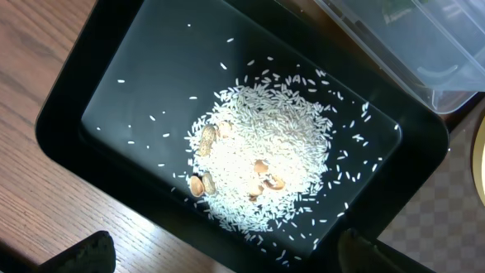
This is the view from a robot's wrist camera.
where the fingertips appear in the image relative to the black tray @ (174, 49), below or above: below
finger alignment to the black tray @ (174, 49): 4.2 cm left / 4.9 cm up
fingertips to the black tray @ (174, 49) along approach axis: 16.9 cm
